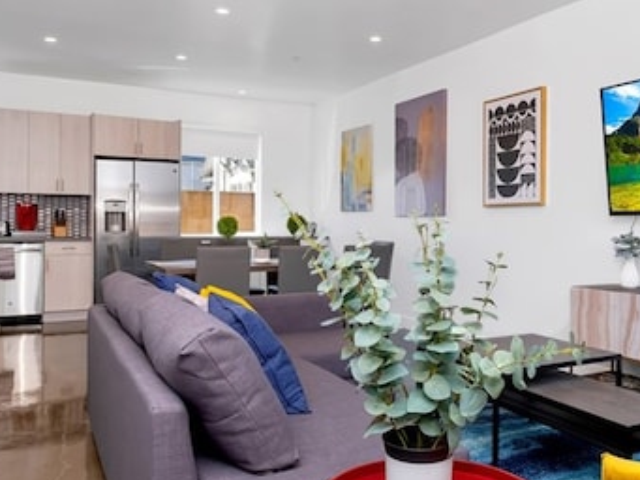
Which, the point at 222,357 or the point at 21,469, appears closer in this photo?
the point at 222,357

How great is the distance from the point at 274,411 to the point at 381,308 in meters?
0.68

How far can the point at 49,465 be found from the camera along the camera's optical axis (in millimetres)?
2944

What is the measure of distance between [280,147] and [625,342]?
5.59 meters

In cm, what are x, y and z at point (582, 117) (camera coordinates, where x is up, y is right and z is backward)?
(85, 182, -409)

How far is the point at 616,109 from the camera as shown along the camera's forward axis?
3744 millimetres

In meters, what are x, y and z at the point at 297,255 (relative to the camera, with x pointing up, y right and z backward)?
(-0.13, -0.17, -5.35)

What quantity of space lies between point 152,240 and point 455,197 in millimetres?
3502

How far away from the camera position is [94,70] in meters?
6.76

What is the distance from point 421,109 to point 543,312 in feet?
7.90

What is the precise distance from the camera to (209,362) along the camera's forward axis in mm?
1587

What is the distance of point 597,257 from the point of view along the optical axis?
3.99 m

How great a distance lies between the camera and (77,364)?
196 inches

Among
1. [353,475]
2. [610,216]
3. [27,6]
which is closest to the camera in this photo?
[353,475]

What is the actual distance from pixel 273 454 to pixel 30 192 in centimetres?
610

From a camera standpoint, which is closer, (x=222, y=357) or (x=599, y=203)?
(x=222, y=357)

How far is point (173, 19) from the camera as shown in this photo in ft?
16.3

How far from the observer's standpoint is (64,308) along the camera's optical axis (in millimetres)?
6917

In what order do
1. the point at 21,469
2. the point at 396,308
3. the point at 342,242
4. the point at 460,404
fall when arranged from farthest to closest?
the point at 342,242 > the point at 396,308 > the point at 21,469 > the point at 460,404

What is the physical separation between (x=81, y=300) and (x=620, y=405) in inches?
235

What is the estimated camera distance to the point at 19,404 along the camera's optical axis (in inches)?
155

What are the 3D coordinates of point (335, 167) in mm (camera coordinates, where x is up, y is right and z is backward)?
(901, 211, -7698)

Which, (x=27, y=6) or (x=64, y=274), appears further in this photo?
(x=64, y=274)
